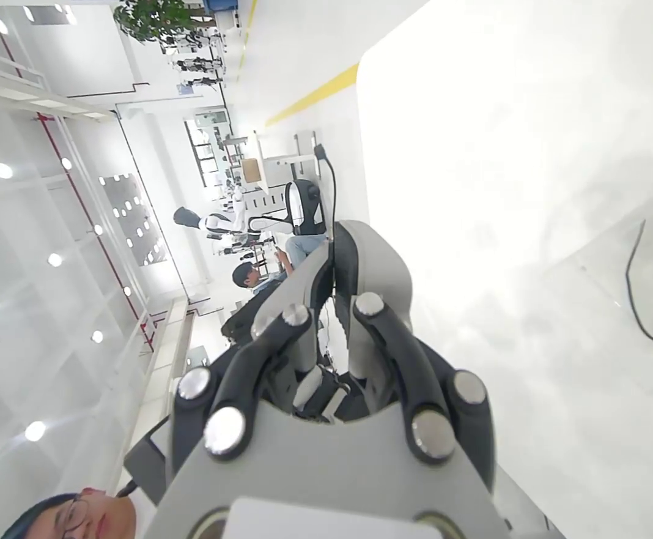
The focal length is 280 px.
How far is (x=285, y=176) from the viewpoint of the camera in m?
3.10

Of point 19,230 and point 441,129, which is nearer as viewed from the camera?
point 441,129

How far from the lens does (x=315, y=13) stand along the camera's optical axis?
74.04 inches

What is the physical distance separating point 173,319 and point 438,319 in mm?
7339

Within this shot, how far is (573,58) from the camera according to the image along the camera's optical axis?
6.93 inches

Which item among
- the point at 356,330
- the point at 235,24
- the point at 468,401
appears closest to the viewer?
the point at 468,401

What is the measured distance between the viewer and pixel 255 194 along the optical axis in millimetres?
3018

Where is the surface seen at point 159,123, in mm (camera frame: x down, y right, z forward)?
(-3217, -3659, 5701)

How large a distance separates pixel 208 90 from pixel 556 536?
7.43 meters

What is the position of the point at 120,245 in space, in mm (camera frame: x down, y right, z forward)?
(-589, -4545, 6103)

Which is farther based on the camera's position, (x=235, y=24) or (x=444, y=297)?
(x=235, y=24)

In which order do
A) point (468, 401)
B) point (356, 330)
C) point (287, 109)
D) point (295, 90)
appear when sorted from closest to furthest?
point (468, 401) → point (356, 330) → point (295, 90) → point (287, 109)

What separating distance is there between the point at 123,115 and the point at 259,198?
500.2 cm

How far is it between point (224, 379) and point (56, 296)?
6.29 m

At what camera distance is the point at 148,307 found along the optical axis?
673.8 centimetres

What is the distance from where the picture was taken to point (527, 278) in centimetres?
27.0

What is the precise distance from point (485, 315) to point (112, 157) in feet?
25.32

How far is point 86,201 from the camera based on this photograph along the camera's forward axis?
5.61 metres

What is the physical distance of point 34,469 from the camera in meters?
3.90

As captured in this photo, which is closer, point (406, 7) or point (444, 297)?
point (444, 297)

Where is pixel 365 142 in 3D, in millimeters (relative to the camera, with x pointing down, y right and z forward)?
(-241, 75, 486)

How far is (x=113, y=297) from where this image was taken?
5.88 m

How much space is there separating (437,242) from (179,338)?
23.153ft
